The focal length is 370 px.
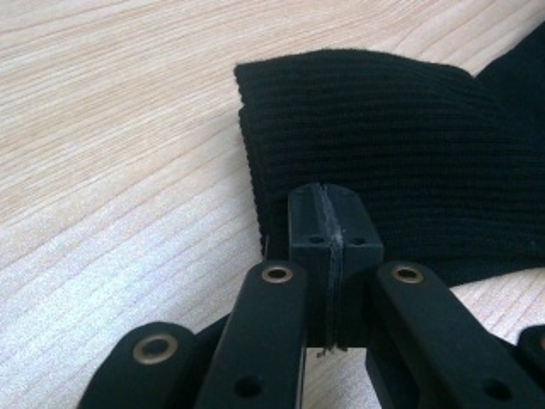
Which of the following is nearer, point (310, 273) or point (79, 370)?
point (310, 273)

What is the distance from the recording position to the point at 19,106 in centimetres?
14.1

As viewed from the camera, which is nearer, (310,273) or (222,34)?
(310,273)

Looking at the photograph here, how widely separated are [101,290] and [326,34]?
13.9 cm

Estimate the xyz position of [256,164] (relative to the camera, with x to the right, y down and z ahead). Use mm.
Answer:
(-4, -11, 103)

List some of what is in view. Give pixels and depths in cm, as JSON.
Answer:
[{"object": "sock", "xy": [402, 154], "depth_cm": 10.3}]

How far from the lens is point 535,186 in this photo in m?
0.108

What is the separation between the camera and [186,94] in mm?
147

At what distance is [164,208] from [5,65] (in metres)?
0.094

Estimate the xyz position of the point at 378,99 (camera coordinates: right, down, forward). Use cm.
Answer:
(3.0, -3.0, 10.3)

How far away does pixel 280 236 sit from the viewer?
9.6 cm

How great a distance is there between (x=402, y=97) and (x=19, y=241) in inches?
4.86

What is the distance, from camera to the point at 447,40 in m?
0.169

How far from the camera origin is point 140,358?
5.7 cm

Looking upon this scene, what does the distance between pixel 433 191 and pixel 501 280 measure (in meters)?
0.033

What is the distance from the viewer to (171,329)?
6.2 centimetres

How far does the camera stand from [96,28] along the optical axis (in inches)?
6.39

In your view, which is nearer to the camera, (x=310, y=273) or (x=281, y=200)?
(x=310, y=273)
